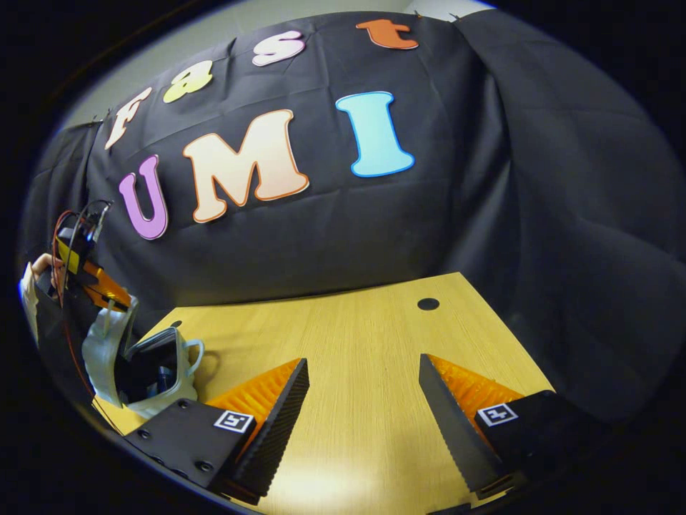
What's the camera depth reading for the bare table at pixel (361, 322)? 51.7 cm
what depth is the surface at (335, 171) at 55.7 cm
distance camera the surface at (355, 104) 50.2 cm
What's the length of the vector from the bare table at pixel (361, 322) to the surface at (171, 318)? 72.1 cm
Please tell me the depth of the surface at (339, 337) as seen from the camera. 48.3 cm
